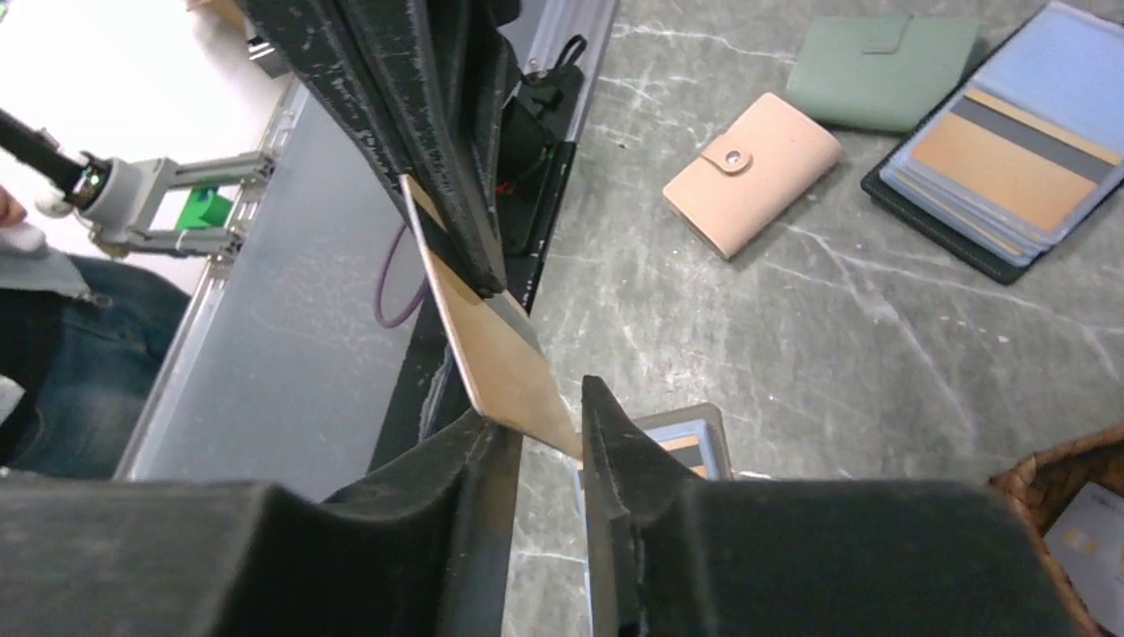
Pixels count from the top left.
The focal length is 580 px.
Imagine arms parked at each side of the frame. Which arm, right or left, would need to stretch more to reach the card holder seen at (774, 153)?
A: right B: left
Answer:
B
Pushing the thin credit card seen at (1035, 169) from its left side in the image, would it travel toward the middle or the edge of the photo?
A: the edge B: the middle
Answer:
A
